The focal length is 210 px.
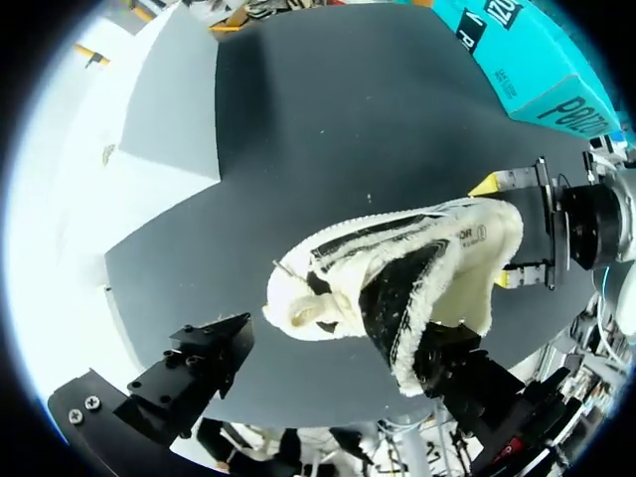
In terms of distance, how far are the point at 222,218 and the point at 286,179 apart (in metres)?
0.085

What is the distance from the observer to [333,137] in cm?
19.8

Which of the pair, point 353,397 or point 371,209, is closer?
point 371,209

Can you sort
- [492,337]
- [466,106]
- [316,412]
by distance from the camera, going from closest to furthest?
[466,106] → [492,337] → [316,412]

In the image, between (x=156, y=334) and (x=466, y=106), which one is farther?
(x=156, y=334)

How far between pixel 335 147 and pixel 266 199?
0.088 metres

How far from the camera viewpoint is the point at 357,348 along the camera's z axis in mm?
215

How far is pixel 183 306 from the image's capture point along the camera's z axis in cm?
23.2

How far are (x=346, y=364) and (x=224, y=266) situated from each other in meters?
0.182

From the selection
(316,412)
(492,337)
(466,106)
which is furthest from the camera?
(316,412)

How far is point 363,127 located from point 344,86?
60mm

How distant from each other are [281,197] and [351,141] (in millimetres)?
92

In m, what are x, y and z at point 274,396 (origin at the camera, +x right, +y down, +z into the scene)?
(-0.069, 0.214, 0.233)

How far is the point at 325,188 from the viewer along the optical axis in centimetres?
20.3

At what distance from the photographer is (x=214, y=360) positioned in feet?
0.211

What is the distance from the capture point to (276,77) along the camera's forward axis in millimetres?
195

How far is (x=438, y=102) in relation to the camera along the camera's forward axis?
181 millimetres

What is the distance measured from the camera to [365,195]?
0.200 metres

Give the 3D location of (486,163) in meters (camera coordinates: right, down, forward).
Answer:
(0.195, -0.097, 0.182)

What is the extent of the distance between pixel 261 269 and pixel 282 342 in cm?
8.9

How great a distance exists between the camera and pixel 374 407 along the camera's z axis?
8.77 inches

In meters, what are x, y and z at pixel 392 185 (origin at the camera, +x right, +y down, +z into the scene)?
(0.068, -0.059, 0.197)
